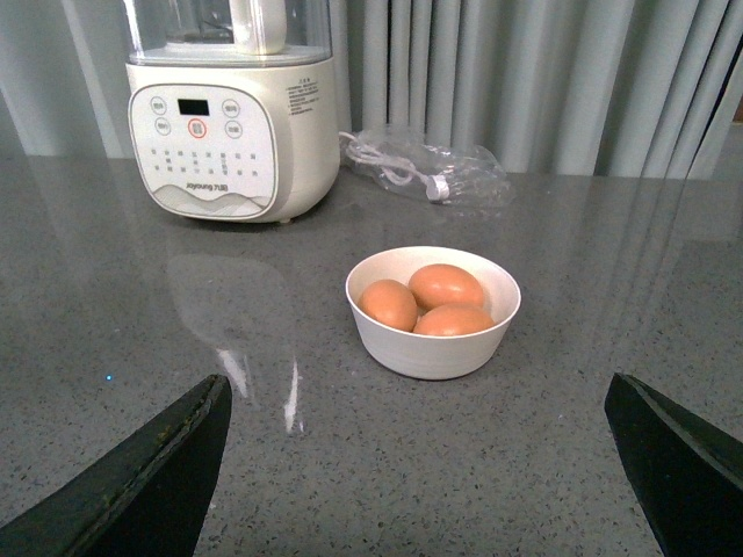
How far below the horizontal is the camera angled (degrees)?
30
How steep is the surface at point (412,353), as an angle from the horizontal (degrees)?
75
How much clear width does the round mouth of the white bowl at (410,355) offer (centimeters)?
10.9
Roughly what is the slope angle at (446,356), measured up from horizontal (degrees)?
75
